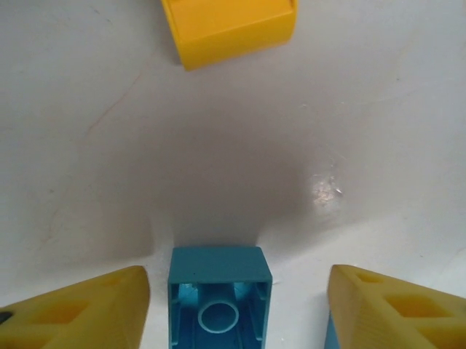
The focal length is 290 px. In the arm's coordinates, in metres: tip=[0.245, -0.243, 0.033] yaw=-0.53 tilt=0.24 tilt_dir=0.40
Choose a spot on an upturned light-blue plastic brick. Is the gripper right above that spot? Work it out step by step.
Upturned light-blue plastic brick: pixel (219, 291)
Spot straight below the gripper: (238, 280)
Gap right in the picture ≈ -0.007 m
Gap up in the picture ≈ -0.003 m
Picture right, in the arm's axes = (cos(yaw), sin(yaw)) = (cos(-0.53), sin(-0.53)) = (0.863, -0.506)
Picture up, in the arm's axes = (-sin(yaw), cos(yaw)) = (0.506, 0.863)
Move = gap right × picture right + gap up × picture up = -0.007 × (0.863, -0.506) + (-0.003) × (0.506, 0.863) = (-0.008, 0.001) m
Target = tip + move = (0.245, -0.243) + (-0.008, 0.001) = (0.237, -0.242) m
Distance to move = √((-0.008)² + 0.001²) = 0.008 m
Lined up (within 0.02 m)? 0.008 < 0.02, so yes
